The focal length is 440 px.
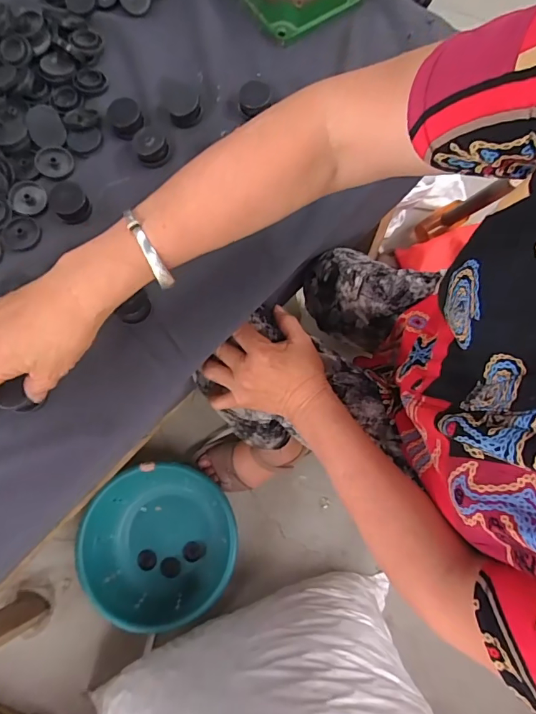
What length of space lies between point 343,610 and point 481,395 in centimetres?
46.6

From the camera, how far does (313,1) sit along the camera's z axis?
0.47 m

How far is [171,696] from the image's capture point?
1.812 ft

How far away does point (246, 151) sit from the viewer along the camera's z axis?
30.4 centimetres

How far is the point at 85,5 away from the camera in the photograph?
495mm

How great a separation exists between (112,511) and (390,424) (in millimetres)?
558

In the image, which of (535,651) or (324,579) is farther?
(324,579)

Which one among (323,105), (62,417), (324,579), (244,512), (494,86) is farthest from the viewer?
(244,512)

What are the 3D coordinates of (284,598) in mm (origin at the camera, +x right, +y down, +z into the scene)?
(26, 370, 663)

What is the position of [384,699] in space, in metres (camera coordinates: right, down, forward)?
(0.140, 0.410, 0.509)

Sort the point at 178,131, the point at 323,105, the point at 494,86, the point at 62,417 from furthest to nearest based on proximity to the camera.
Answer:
1. the point at 178,131
2. the point at 62,417
3. the point at 323,105
4. the point at 494,86

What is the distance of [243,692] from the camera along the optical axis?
0.51m

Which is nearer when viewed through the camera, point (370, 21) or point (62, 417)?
point (62, 417)

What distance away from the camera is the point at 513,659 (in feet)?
0.81

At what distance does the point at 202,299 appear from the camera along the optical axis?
0.42 m

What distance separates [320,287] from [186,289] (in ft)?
0.63

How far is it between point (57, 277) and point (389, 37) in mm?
445

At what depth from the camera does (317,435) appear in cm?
42.7

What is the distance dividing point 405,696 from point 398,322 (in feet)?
1.53

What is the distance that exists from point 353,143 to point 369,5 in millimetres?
316

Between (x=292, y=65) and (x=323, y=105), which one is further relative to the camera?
(x=292, y=65)

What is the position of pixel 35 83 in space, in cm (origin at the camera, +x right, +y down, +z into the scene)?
(-23.6, -27.8, 46.6)

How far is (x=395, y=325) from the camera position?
535mm
